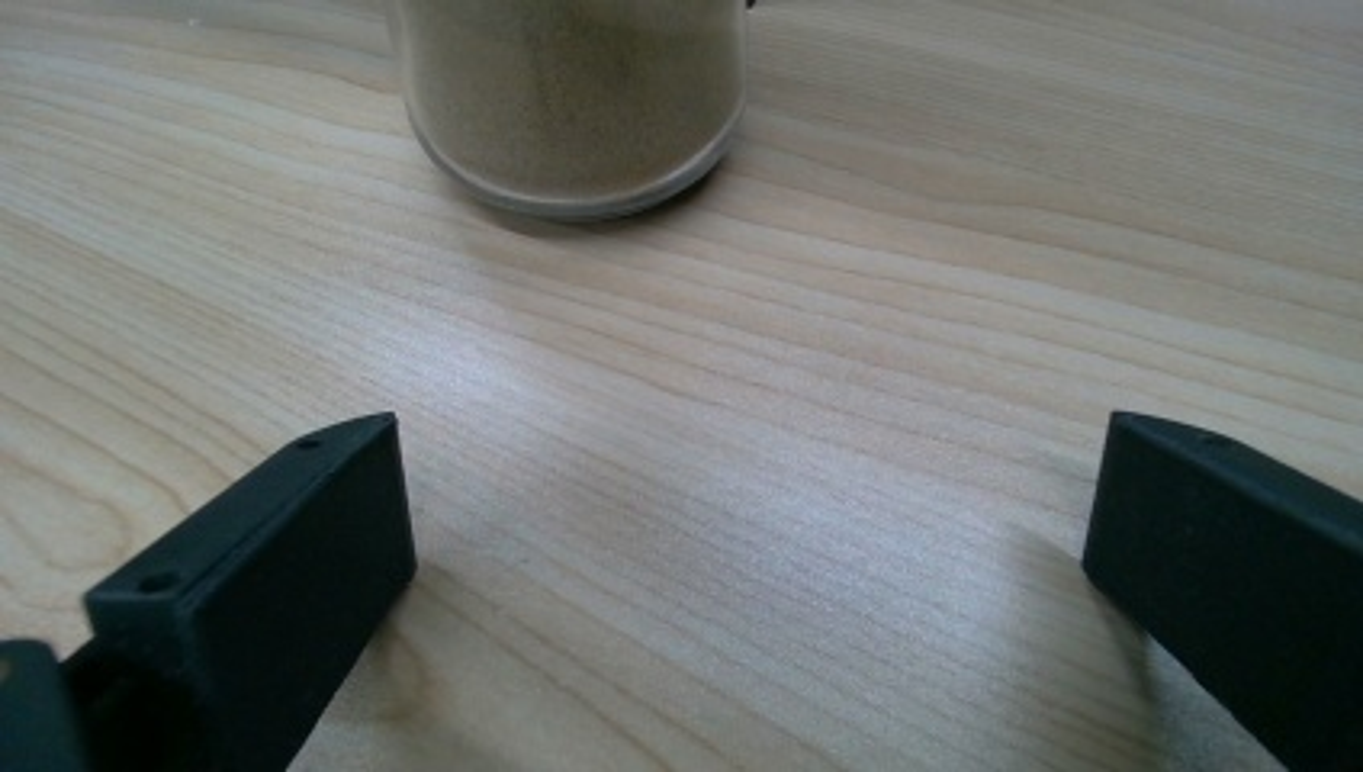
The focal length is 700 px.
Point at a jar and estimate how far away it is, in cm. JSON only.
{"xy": [573, 98], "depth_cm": 13.2}
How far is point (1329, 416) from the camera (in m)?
0.13
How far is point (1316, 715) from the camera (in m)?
0.06
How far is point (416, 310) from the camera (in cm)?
13.9
